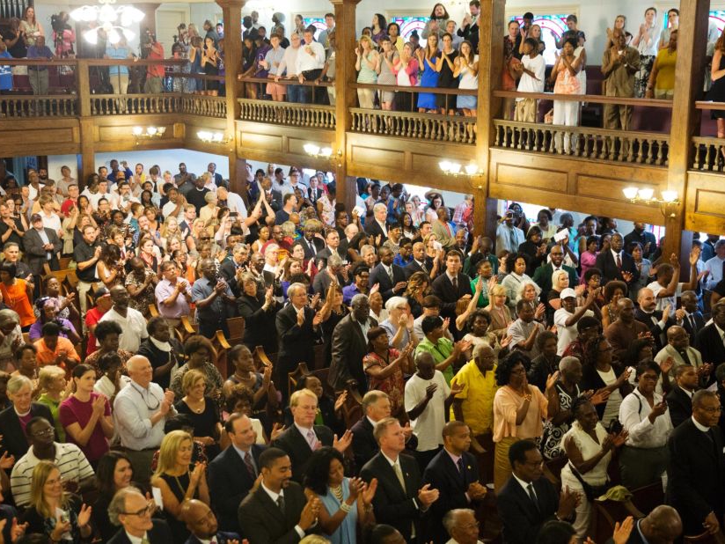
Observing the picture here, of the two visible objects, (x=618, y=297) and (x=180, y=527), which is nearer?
(x=180, y=527)

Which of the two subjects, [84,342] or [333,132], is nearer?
[84,342]

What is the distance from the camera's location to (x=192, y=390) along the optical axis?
7059 mm

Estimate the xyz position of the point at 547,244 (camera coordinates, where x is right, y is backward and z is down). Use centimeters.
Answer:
(252, -1303, -38)

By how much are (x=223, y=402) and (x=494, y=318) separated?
352cm

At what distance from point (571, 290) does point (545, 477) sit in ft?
13.0

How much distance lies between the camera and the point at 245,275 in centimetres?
1019

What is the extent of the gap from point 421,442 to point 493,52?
778cm

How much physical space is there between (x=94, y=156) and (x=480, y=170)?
31.5ft

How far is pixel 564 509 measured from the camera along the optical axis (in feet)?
20.4

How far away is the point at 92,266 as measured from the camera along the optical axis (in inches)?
467

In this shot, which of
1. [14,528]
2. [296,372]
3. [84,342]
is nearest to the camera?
[14,528]

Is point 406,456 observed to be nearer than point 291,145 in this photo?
Yes

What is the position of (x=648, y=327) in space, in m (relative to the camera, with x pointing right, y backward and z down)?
(2.84, -9.55, 0.56)

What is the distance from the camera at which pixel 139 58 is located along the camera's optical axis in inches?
813

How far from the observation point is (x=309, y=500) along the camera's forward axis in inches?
225

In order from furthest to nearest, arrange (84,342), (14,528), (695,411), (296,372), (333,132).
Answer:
(333,132)
(84,342)
(296,372)
(695,411)
(14,528)

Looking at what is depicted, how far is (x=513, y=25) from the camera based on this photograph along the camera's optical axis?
14279 mm

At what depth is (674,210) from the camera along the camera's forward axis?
11686 millimetres

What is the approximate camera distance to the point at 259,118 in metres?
18.5

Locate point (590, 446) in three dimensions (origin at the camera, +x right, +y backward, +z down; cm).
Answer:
(161, -678, 123)

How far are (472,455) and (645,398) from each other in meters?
1.66

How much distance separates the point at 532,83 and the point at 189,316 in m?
6.05
